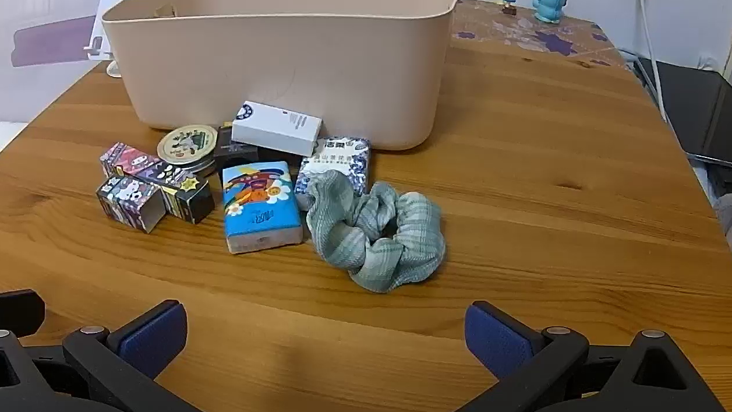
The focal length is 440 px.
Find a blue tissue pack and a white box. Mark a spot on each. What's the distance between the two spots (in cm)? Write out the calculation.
Blue tissue pack: at (262, 206), depth: about 27.7 cm
White box: at (275, 129), depth: about 30.4 cm
Difference in the image plane: about 5.5 cm
Depth difference = 30.4 - 27.7 = 2.7 cm
Straight-line distance = sqrt(difference in the image plane^2 + depth difference^2) = sqrt(5.5^2 + 2.7^2) = 6.1 cm
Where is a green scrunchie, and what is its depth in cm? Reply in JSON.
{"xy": [374, 229], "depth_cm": 25.7}
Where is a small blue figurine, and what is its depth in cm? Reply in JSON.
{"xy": [548, 0], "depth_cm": 56.0}
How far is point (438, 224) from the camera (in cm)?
26.2
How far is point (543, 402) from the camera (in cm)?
6.8
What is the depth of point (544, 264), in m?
0.26
